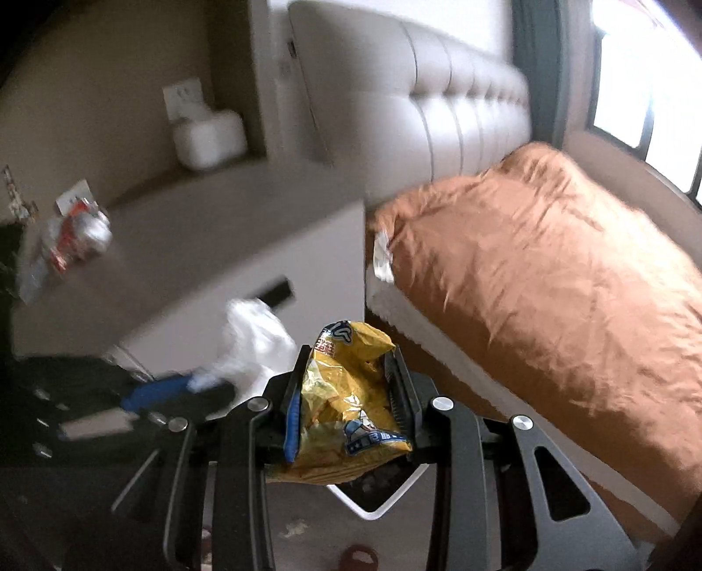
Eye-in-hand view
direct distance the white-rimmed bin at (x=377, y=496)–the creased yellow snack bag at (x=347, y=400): 56.5 centimeters
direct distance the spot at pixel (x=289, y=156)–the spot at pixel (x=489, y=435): 44.5 centimeters
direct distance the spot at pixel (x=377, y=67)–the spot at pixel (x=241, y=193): 46.9 centimeters
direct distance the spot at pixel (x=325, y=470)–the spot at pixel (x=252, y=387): 7.2 centimeters
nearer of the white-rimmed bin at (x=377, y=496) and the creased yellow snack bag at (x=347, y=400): the creased yellow snack bag
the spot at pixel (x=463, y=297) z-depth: 54.1 centimeters
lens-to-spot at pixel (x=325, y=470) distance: 7.4 centimeters
